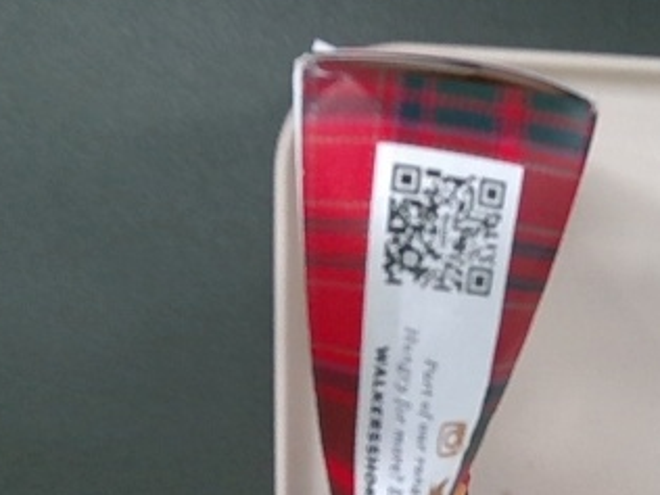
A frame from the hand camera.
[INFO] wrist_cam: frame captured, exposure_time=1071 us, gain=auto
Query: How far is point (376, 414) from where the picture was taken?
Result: It's roughly 10.6 cm from the lens.
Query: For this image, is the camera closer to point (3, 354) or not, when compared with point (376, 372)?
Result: no
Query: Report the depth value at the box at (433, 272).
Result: Looks like 10.2 cm.
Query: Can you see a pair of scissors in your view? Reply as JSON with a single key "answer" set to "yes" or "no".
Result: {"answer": "no"}
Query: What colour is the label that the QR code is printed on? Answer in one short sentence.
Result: The label is white.
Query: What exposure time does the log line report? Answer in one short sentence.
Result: The reported exposure time is 1071 us.
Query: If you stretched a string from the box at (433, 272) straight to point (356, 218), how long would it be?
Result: Close to 1.2 cm.
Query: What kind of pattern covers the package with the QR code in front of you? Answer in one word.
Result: Tartan
